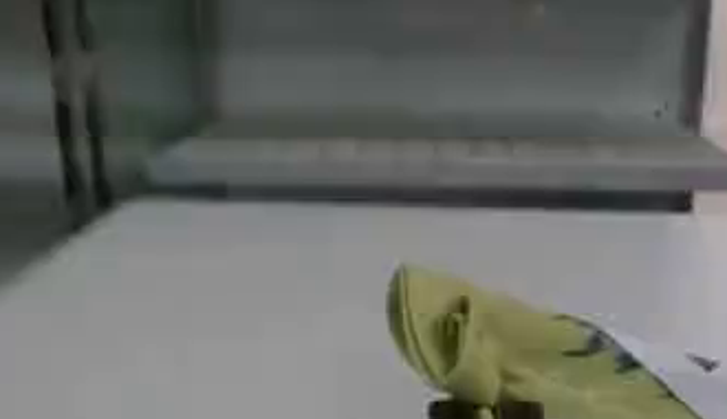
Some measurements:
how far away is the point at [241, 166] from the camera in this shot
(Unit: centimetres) Approx. 107.5 cm
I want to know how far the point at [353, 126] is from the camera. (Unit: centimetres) Approx. 128.5 cm
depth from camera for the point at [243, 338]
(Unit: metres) Approx. 0.394 m
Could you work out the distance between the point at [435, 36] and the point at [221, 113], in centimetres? Approx. 42.2 cm
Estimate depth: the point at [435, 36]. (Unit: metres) Approx. 1.354 m
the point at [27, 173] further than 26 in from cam Yes
